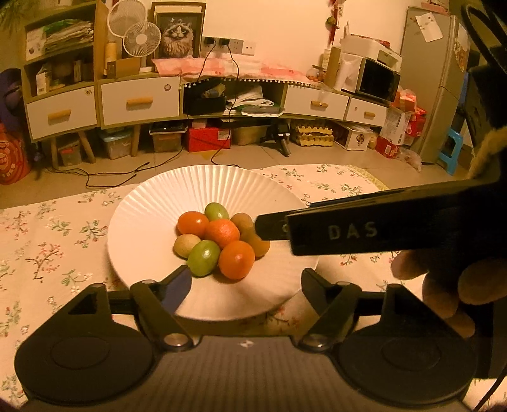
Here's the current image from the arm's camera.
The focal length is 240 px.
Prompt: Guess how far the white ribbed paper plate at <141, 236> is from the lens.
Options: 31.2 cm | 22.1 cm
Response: 22.1 cm

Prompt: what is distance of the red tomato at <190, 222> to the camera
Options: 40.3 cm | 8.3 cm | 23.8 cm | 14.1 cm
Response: 23.8 cm

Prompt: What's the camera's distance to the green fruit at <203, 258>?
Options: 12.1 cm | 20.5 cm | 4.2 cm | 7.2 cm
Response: 20.5 cm

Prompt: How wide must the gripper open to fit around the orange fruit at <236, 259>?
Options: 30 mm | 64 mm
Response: 30 mm

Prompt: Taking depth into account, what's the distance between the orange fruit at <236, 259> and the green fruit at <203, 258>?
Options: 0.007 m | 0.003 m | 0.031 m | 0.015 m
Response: 0.031 m

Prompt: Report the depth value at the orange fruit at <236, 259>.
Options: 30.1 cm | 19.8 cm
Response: 19.8 cm

